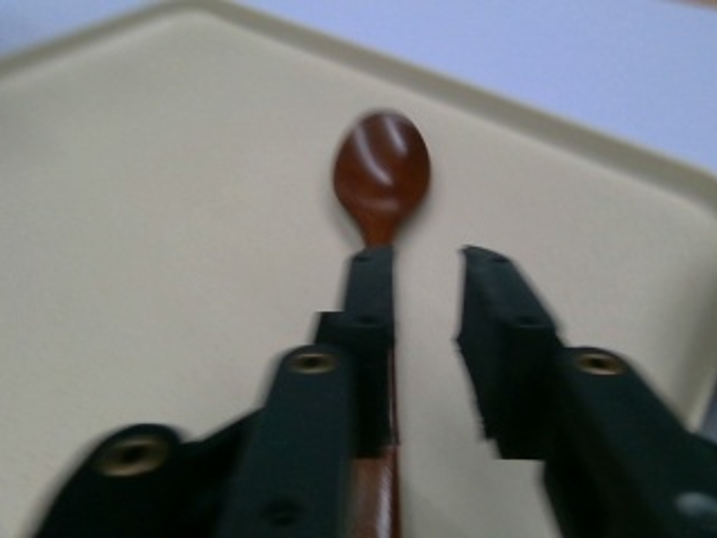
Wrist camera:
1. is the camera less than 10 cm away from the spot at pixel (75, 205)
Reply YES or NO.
NO.
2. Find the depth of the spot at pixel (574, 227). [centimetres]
About 19.1 cm.
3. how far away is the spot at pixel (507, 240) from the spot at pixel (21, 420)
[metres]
About 0.174 m.
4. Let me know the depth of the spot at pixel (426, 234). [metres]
About 0.194 m.
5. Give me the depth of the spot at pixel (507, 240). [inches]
About 7.4 in.
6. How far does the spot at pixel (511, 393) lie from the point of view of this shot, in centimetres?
About 7.8 cm.
